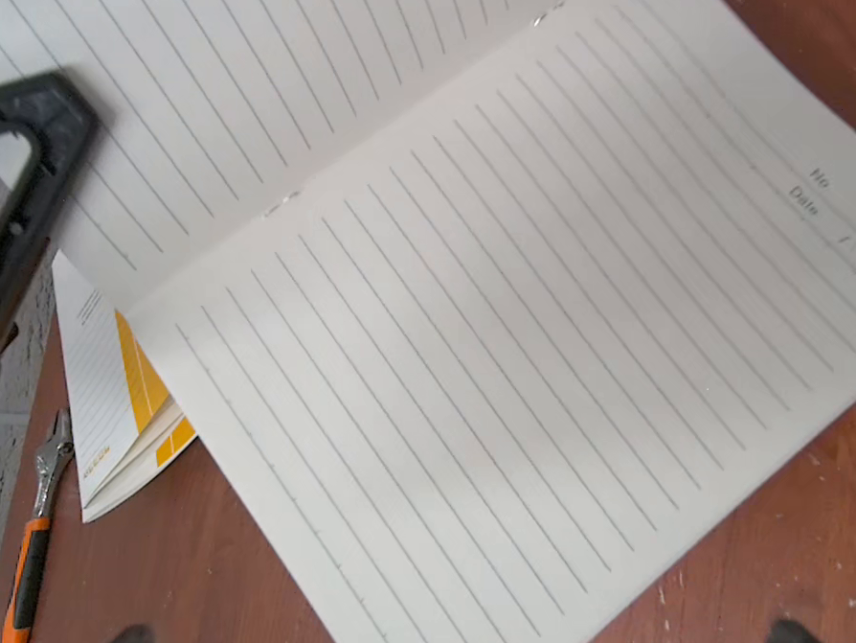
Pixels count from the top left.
The length of the page at (550, 319) is what? In cm, please. Round it. Number only.
22
To pick up the page at (550, 319), how wide is it across? In cm, please. Round it. Number only.
15
Camera-to-notebook at (506, 260) range? In cm, please. Round it. Number only.
21
I'd like to know the distance between the notebook at (506, 260) and the page at (550, 319). In cm, please. Round it. Number only.
2
